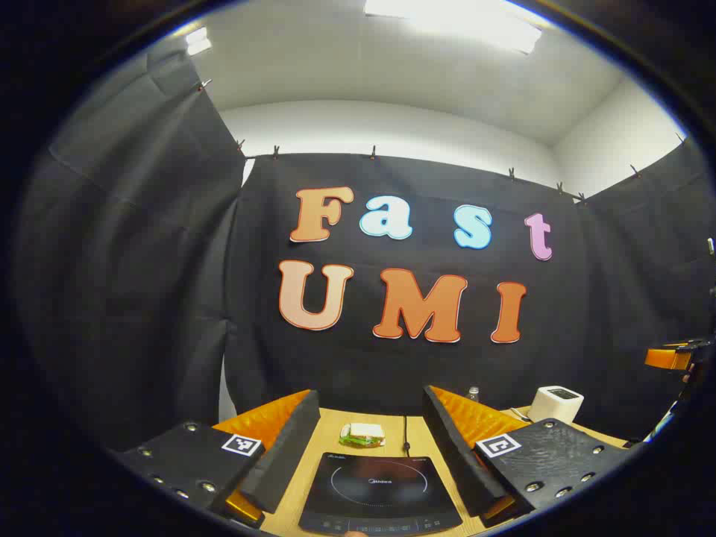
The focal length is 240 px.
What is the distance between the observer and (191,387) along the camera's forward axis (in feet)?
2.10

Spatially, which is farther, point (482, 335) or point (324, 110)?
point (324, 110)

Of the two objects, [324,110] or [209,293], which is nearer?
[209,293]

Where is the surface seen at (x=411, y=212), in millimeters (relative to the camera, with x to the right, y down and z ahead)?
(235, -281, 1015)

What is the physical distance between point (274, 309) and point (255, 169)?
0.86 metres

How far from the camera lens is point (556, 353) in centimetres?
83.0

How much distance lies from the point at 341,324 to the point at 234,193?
2.950ft

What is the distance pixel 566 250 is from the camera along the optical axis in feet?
3.00

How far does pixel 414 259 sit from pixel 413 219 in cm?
20.6

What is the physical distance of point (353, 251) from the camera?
100.0 cm

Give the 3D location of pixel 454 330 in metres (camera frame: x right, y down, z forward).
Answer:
(0.402, 0.292, 0.909)

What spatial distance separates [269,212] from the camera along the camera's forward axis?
1.07 meters

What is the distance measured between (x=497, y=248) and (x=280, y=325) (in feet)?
3.41

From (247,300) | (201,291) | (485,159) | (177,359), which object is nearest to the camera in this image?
(177,359)

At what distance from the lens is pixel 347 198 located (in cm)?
104.3

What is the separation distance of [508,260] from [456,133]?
1.50 meters

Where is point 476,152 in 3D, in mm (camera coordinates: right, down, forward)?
(1010, -1145, 1645)

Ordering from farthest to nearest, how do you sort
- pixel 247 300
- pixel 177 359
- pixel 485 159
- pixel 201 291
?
pixel 485 159
pixel 247 300
pixel 201 291
pixel 177 359

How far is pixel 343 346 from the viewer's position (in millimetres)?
933

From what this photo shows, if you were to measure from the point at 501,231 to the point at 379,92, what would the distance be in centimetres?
195.7

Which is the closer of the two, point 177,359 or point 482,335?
point 177,359

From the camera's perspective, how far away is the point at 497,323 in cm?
89.5

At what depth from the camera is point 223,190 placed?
962 millimetres
